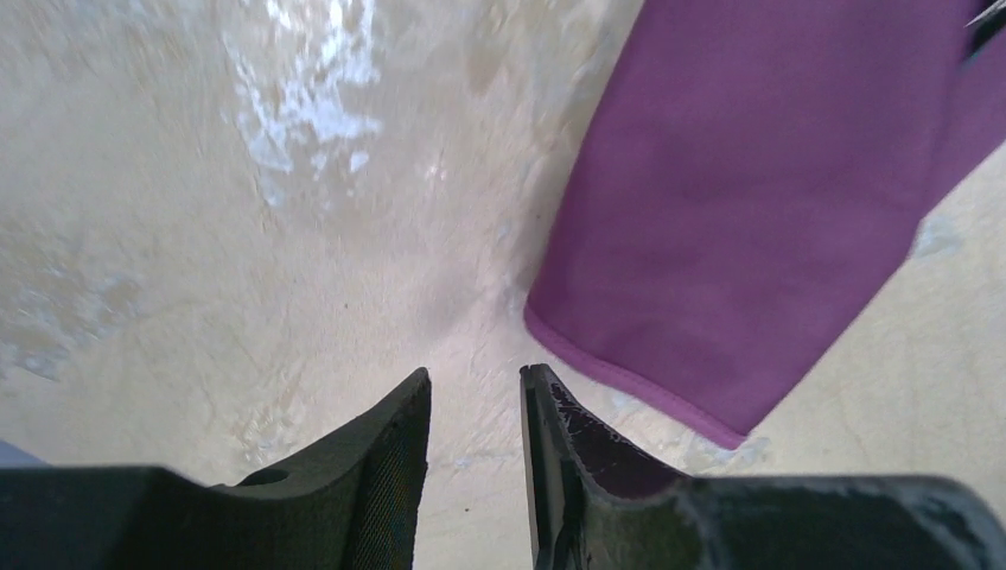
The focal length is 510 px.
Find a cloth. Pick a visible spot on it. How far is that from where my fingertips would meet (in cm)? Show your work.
Where the fingertips would meet: pixel (483, 376), depth ≈ 14.8 cm
Cloth: pixel (797, 118), depth ≈ 13.4 cm
Ahead = object depth - fingertip depth = 13.4 - 14.8 = -1.4 cm
Right of the fingertips ≈ 8.4 cm
Down from the fingertips ≈ -7.0 cm
Straight-line distance = √(ahead² + right² + down²) = √((-1.4)² + 8.4² + (-7.0)²) = 11.0 cm
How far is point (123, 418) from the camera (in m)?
0.222
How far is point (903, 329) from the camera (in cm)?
19.1
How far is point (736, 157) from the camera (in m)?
0.141
